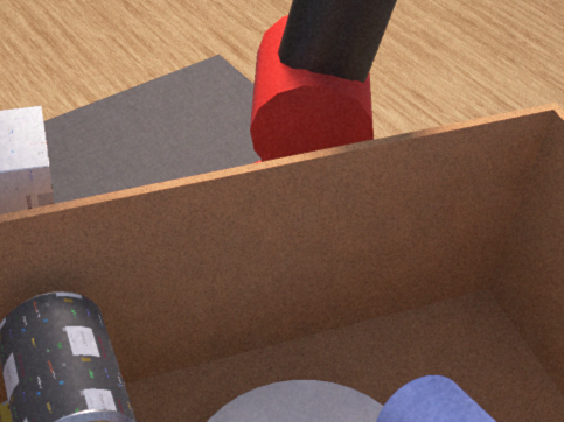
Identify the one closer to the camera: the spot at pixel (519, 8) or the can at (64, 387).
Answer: the can at (64, 387)
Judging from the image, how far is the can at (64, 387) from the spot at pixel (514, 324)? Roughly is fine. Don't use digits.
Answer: four hundred fifty millimetres
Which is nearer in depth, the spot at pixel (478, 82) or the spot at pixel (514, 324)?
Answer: the spot at pixel (514, 324)
